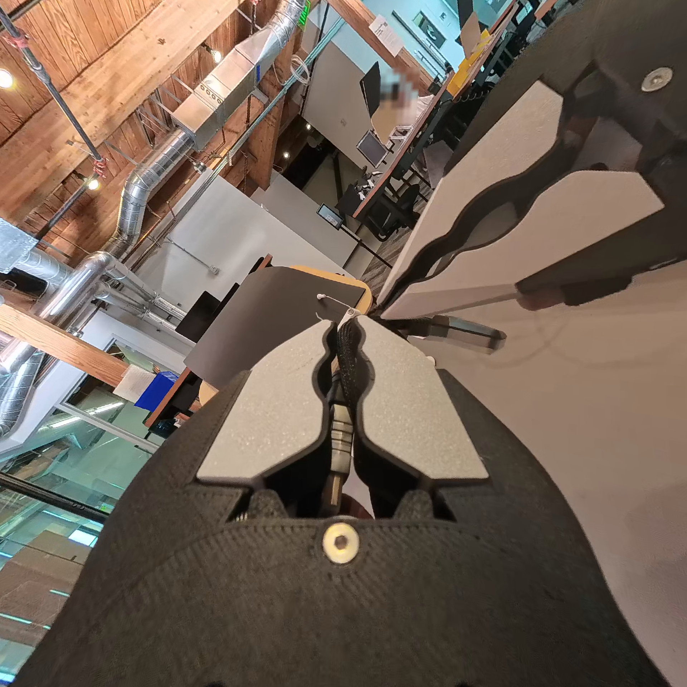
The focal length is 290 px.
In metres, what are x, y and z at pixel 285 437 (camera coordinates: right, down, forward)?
(-0.014, 0.023, 0.072)

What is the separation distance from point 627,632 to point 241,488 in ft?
0.222

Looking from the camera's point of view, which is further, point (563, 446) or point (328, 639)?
point (563, 446)

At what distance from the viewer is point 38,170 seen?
7.772ft

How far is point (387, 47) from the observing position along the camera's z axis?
3506 mm

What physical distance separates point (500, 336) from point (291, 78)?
20.486 feet

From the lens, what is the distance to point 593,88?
91mm

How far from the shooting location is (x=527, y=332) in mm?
378

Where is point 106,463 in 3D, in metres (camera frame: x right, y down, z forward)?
(-3.432, 1.730, 4.167)

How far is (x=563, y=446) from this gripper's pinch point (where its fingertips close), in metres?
0.260

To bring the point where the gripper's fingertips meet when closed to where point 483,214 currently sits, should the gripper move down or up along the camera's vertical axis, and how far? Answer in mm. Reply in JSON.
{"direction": "up", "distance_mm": 45}

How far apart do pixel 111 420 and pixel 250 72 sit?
4.572 m

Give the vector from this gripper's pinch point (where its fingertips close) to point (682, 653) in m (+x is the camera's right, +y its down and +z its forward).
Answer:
(0.186, 0.181, 0.016)

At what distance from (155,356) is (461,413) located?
435.1 cm

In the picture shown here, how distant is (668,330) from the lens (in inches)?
9.78

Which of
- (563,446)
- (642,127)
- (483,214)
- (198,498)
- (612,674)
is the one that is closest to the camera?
(612,674)

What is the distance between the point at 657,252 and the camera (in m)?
0.082

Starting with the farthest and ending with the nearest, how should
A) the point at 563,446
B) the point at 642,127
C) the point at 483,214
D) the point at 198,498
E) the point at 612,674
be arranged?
the point at 563,446
the point at 483,214
the point at 642,127
the point at 198,498
the point at 612,674

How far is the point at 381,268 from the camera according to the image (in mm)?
4435

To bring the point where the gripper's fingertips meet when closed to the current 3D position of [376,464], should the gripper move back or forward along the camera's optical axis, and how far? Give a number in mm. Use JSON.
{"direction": "back", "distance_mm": 74}

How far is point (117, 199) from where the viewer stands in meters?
3.574

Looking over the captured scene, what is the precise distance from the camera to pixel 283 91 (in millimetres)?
4605

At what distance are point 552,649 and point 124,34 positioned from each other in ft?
14.373

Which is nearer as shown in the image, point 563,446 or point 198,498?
point 198,498

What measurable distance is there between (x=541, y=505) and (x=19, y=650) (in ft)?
19.960

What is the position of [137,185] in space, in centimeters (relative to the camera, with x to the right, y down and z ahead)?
(-204.1, -156.3, 285.2)

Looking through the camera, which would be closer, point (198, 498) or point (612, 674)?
point (612, 674)
